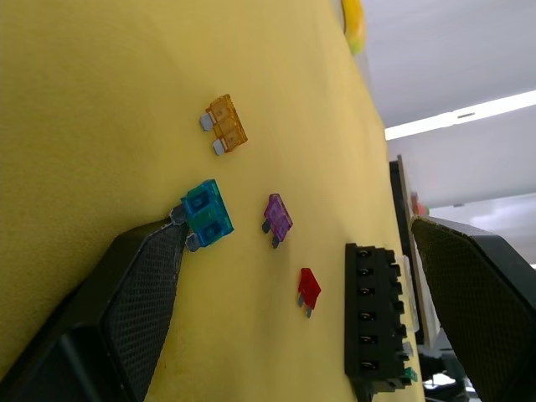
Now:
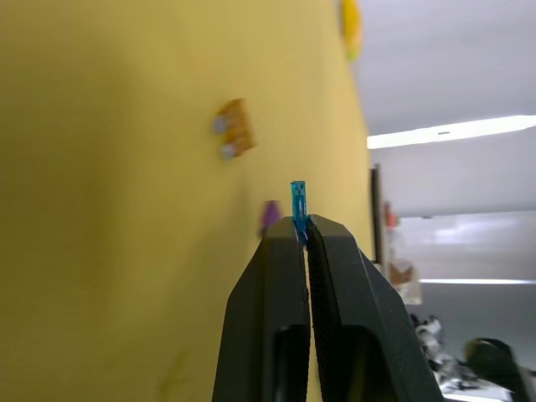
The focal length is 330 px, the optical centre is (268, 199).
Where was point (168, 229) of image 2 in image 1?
hidden
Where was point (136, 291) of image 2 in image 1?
hidden
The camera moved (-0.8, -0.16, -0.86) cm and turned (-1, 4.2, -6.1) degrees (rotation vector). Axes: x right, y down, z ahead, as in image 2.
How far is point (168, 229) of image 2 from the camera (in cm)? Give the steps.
Match in image 1: hidden, so can't triangulate
Estimated depth ~ 9.3 cm
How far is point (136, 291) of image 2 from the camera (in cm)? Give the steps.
Match in image 1: hidden, so can't triangulate
Estimated depth ~ 8.0 cm
